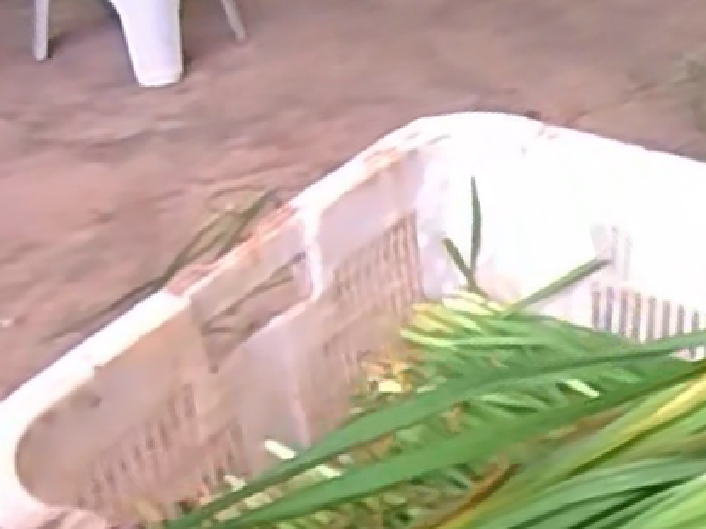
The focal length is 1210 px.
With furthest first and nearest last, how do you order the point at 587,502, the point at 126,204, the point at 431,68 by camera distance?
the point at 431,68 → the point at 126,204 → the point at 587,502

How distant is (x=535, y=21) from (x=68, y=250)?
0.92 m

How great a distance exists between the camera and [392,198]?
855 millimetres

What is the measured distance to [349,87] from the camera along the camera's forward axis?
1.80 meters

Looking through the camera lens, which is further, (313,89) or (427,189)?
(313,89)

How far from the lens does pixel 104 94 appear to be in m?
1.80

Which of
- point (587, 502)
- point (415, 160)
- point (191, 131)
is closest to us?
point (587, 502)

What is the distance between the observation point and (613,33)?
1.94 metres

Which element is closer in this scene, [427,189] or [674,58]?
[427,189]

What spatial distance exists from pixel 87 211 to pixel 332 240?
2.475 ft

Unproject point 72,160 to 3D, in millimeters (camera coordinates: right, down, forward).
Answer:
(-369, -137, 1639)

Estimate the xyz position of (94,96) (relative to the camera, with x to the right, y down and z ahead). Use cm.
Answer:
(-37.3, -24.4, 179.5)

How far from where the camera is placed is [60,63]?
6.203ft

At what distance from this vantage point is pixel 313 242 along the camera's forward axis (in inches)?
31.59

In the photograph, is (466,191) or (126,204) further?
(126,204)

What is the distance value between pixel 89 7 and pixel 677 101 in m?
0.95

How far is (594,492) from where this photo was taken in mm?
245

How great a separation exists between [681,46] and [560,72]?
19.5 cm

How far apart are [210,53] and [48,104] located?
25.1cm

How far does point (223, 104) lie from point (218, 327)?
1.05m

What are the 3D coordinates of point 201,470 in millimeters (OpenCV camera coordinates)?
(-93, 127, 761)

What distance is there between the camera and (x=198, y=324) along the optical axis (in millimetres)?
731

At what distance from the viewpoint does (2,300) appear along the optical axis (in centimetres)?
137.7
